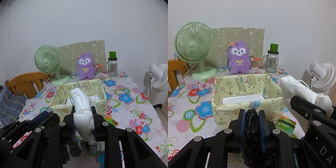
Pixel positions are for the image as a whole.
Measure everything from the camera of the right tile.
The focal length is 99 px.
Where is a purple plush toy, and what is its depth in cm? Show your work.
Position in the image: (239, 58)
Endpoints: (228, 58), (249, 56)
Span in the image = sqrt((249 - 228)^2 + (58 - 56)^2) = 21 px
Actual span: about 13.0 cm
Distance = focal length * actual span / span in the image = 99 * 13.0 / 21 = 61.3 cm
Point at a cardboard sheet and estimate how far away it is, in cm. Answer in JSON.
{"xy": [238, 39], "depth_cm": 61.6}
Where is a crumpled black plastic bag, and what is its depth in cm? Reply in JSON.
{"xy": [252, 128], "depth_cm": 10.4}
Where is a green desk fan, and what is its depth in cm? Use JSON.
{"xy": [194, 47], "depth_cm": 38.1}
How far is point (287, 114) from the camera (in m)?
0.322
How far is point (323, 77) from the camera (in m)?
0.669
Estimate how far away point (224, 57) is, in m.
0.662
